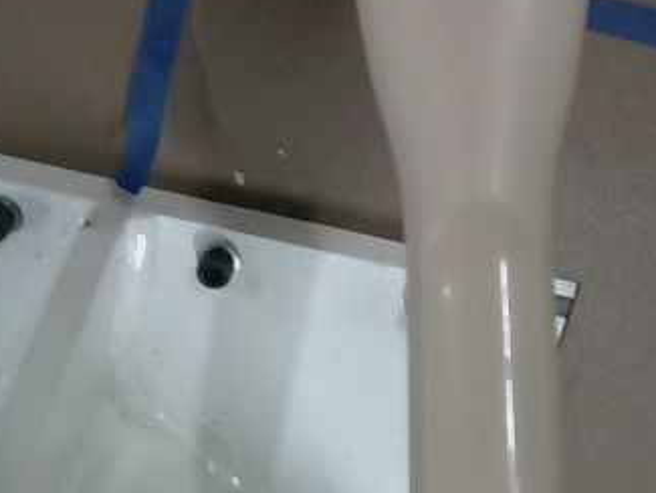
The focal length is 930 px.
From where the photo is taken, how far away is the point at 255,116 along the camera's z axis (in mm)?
258

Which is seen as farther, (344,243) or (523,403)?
(344,243)

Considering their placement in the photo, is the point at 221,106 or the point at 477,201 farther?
the point at 221,106

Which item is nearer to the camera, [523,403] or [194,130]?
[523,403]

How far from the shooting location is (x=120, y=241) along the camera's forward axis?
25.3cm

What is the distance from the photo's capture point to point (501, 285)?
12.0cm

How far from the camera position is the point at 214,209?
0.269 meters

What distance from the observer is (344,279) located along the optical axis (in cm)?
26.6

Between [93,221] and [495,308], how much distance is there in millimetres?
157

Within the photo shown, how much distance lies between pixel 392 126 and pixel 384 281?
142 mm

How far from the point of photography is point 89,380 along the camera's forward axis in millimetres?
259

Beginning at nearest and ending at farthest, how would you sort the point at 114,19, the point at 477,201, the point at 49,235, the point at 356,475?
the point at 477,201 → the point at 114,19 → the point at 49,235 → the point at 356,475

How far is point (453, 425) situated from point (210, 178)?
16.1cm

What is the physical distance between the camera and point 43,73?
0.258m

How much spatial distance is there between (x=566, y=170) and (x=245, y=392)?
11.6 centimetres

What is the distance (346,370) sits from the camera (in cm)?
28.1

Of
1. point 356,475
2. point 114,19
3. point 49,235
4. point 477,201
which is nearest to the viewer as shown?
point 477,201

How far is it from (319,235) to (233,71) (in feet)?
0.171

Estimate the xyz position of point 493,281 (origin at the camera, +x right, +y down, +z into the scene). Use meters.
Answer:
(0.021, 0.005, 0.120)

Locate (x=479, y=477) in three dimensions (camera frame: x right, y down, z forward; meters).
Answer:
(0.019, 0.029, 0.121)

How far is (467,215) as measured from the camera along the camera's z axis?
0.394ft

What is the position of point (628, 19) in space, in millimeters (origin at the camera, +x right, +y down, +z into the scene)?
(78, -59, 234)
